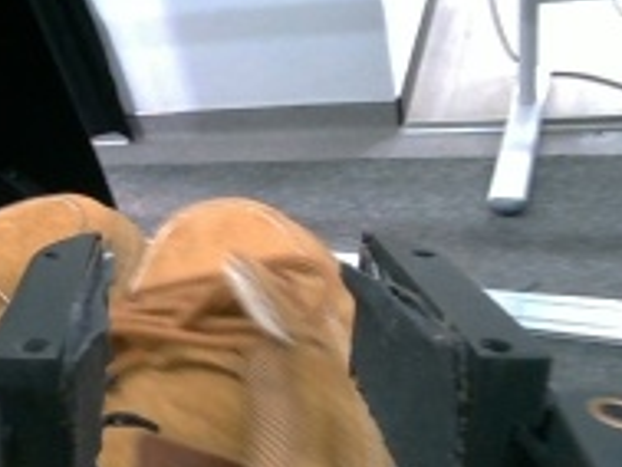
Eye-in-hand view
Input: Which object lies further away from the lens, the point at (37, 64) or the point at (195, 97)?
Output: the point at (195, 97)
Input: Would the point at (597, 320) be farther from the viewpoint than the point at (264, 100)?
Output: no
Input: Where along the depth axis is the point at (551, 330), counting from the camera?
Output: approx. 1.30 m
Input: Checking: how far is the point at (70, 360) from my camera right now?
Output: approx. 0.07 m
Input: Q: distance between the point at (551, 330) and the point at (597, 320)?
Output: approx. 0.07 m
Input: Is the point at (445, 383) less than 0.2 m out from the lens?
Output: yes
